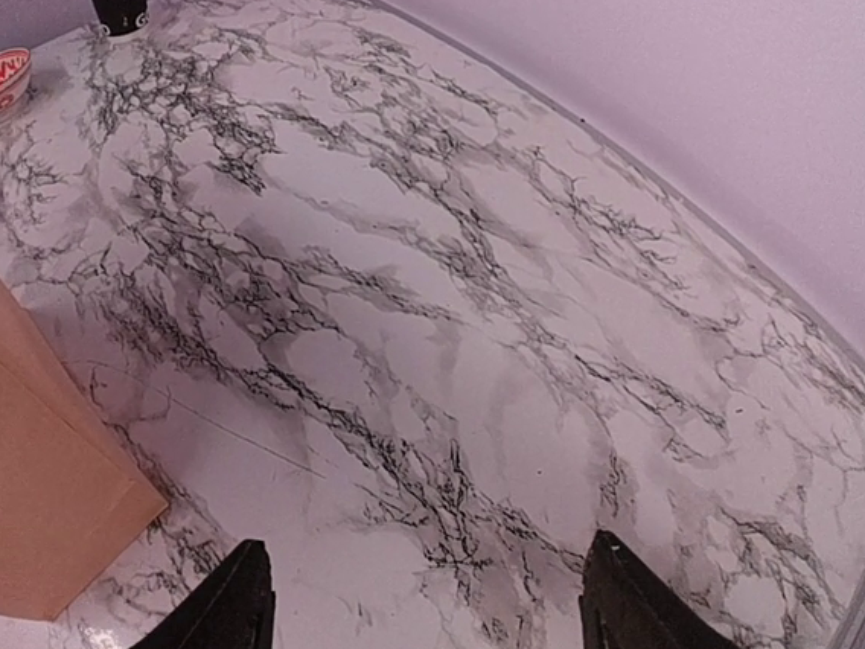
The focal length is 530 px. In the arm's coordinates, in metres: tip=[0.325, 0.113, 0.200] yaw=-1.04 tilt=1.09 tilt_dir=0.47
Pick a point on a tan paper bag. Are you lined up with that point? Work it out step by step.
Tan paper bag: pixel (47, 497)
Spot straight below the gripper: (384, 613)
Error right in the picture ≈ -0.149 m
Error up in the picture ≈ 0.023 m
Picture right, in the arm's axes = (cos(yaw), sin(yaw)) = (cos(-1.04), sin(-1.04)) = (0.506, -0.862)
Picture up, in the arm's axes = (-sin(yaw), cos(yaw)) = (0.862, 0.506)
Move = error right × picture right + error up × picture up = -0.149 × (0.506, -0.862) + 0.023 × (0.862, 0.506) = (-0.056, 0.140) m
Target = tip + move = (0.325, 0.113) + (-0.056, 0.140) = (0.269, 0.253) m
Distance to move = √((-0.056)² + 0.140²) = 0.151 m
Lined up (within 0.02 m)? 0.151 ≥ 0.02, so no
